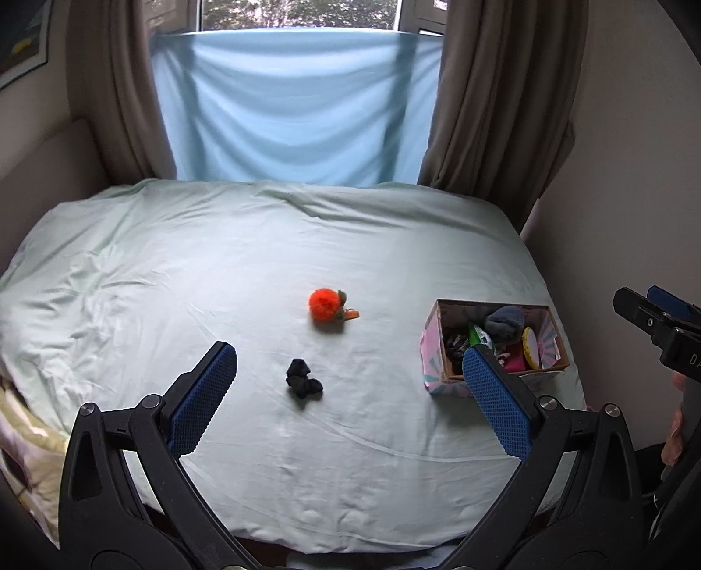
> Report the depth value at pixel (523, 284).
73 cm.
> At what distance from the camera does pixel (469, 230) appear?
89 cm.
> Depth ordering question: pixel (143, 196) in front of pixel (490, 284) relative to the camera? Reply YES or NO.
NO.
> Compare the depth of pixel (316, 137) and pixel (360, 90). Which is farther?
Pixel (316, 137).
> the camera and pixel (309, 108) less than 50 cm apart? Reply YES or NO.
NO.
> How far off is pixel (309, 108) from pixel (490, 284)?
94 cm.
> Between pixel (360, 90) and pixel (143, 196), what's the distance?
104 cm.
